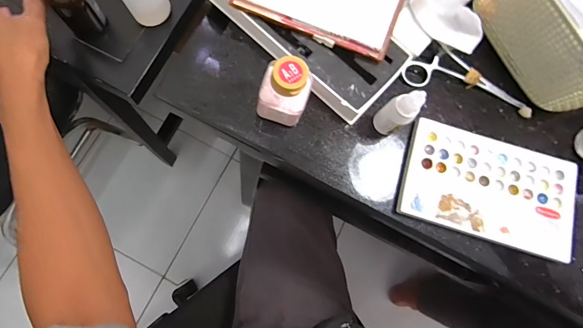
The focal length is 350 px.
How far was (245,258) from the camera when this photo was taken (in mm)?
568

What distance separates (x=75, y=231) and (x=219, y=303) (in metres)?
0.375

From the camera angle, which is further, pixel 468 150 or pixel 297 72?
pixel 468 150

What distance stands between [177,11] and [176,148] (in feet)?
2.320

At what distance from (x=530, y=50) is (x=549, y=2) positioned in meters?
0.047

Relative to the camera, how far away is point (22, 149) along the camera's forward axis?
0.985 feet

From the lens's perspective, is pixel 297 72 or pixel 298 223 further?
pixel 298 223

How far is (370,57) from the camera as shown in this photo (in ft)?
1.085

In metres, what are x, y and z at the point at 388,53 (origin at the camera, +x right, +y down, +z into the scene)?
(0.093, -0.108, 0.345)

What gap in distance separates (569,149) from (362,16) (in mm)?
244

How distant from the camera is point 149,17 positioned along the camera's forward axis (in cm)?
39.4

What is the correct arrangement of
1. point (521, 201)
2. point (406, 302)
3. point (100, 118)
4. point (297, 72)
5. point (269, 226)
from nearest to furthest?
point (297, 72) < point (521, 201) < point (269, 226) < point (100, 118) < point (406, 302)

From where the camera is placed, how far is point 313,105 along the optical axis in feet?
1.134

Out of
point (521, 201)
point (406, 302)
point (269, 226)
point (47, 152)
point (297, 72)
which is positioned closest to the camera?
point (297, 72)

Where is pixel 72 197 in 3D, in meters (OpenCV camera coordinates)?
(-0.212, 0.033, 0.320)

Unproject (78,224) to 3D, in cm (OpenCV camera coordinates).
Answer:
(-20.3, 5.8, 31.7)

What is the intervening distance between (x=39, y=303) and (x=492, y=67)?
492 millimetres

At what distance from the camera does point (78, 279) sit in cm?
30.3

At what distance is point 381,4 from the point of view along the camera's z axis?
335 mm

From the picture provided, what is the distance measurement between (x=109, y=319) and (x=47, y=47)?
0.273m

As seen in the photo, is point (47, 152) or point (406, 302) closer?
point (47, 152)

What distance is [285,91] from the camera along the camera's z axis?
277mm

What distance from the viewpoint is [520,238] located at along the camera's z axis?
0.337m
